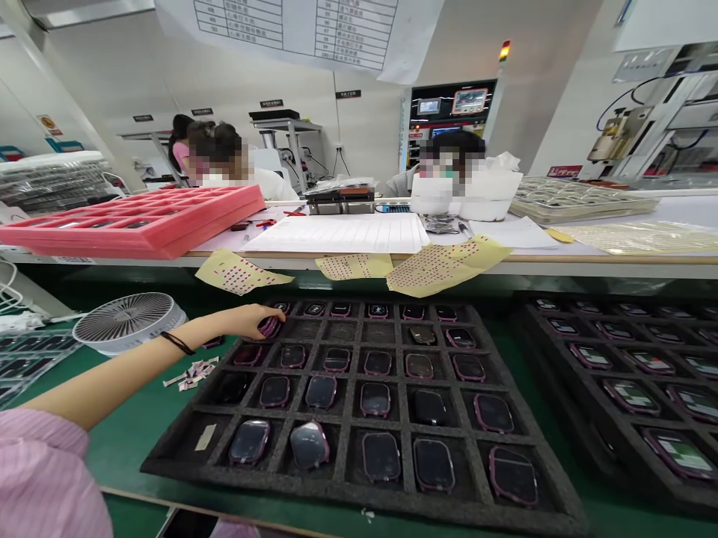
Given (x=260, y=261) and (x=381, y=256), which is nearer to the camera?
(x=381, y=256)

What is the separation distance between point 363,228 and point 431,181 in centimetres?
22.3

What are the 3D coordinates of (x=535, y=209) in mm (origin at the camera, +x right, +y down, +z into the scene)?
(333, -149, 469)

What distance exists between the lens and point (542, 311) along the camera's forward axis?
45.8cm

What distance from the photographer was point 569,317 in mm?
445

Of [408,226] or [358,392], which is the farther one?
[408,226]

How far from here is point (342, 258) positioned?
38.8 centimetres

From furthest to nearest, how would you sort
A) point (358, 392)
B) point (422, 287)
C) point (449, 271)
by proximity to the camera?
1. point (422, 287)
2. point (449, 271)
3. point (358, 392)

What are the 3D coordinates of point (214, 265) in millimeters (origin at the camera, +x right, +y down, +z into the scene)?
(-272, -9, 434)

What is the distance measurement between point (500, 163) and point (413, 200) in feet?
0.618

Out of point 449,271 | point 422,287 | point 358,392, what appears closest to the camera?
point 358,392

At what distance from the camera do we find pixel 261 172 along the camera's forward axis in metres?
1.160

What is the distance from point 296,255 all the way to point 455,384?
13.52 inches

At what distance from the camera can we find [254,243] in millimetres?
418

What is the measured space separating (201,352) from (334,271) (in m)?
0.365

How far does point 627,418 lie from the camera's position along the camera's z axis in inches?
11.16

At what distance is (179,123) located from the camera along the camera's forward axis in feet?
5.859

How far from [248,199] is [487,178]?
509mm

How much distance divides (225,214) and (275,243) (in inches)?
7.20

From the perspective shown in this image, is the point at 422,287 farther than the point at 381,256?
Yes

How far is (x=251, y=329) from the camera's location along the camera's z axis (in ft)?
1.246

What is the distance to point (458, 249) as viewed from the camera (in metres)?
0.349

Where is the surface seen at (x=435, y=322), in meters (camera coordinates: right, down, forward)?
(0.142, 0.132, 0.450)
